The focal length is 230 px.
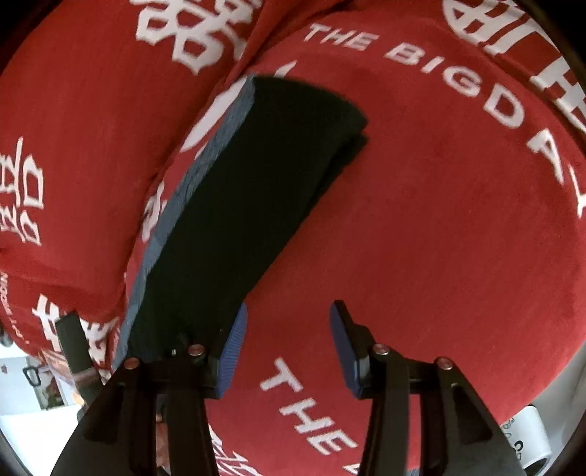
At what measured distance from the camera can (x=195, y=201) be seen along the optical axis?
19.9 centimetres

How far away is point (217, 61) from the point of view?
0.189 metres

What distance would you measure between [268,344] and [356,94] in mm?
211

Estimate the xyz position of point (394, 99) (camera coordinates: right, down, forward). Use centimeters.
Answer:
(7.7, -10.8, 12.2)

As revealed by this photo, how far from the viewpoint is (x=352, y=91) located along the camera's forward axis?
0.463ft

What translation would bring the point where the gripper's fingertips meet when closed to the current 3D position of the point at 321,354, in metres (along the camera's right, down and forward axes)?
(0.022, 0.038, 0.017)

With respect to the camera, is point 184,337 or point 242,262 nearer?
point 242,262

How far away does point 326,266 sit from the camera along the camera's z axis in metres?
0.147

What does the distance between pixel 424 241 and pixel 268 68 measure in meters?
0.243

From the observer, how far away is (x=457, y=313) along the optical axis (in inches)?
3.96

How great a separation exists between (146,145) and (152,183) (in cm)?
6.9

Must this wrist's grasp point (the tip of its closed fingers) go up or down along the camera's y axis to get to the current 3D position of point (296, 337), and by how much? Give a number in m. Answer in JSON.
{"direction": "down", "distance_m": 0.027}

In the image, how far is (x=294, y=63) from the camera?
0.582 feet

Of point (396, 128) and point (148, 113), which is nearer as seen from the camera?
point (396, 128)

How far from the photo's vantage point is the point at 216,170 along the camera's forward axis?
18.5cm

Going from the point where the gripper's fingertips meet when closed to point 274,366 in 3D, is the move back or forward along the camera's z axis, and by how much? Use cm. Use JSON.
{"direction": "forward", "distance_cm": 3.7}

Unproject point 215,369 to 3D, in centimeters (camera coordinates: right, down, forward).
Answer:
(-2.6, 4.3, 7.0)

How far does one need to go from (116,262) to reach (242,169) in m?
0.387

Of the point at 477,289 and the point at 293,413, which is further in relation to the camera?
the point at 293,413

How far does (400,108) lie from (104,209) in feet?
1.260

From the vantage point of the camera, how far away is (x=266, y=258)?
0.544 ft

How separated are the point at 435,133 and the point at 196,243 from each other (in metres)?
0.216

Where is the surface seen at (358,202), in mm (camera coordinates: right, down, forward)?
(45, -30, 137)

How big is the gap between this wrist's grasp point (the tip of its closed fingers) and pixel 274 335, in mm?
50

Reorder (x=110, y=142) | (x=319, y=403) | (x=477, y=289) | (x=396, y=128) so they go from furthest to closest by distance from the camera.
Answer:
(x=110, y=142) → (x=319, y=403) → (x=396, y=128) → (x=477, y=289)

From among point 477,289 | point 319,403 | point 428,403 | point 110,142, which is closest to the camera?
point 428,403

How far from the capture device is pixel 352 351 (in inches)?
3.00
